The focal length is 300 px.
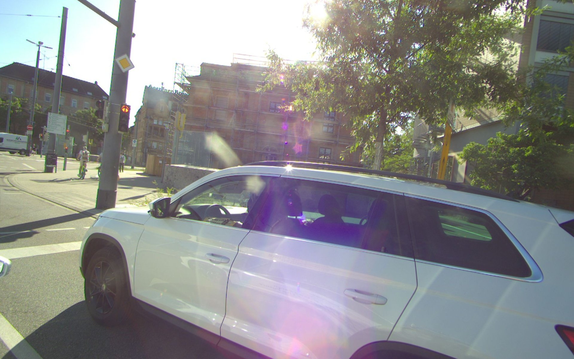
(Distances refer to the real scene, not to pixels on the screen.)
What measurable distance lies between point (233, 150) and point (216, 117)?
13.6 ft

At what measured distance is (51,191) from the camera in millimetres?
11725

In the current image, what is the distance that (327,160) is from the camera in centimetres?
3208

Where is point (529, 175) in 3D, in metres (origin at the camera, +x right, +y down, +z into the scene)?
(14.02, -0.69, 17.17)

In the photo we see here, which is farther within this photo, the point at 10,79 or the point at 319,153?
the point at 10,79

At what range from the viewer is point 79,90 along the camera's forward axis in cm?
7666

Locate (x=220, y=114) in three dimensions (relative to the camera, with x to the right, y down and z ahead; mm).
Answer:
(-7726, -7998, 33643)

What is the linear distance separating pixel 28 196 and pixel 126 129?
180 inches

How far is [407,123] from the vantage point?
4.89 meters

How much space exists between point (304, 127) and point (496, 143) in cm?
1717

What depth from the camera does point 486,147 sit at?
79.0ft

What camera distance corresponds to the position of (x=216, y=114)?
110ft

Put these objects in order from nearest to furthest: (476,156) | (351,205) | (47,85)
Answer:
(351,205)
(476,156)
(47,85)

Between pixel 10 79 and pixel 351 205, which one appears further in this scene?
pixel 10 79

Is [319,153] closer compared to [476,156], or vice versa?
[476,156]

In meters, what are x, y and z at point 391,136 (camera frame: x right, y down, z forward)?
(2.02, -0.95, 5.75)

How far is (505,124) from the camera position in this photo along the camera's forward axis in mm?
3997

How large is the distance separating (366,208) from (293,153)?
3088 centimetres

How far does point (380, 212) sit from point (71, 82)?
97832 mm

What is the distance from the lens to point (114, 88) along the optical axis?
29.0ft

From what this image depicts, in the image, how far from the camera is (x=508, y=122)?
13.1ft

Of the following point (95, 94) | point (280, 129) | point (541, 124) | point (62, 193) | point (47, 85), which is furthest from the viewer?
point (95, 94)

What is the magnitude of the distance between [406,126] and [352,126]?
3.32ft
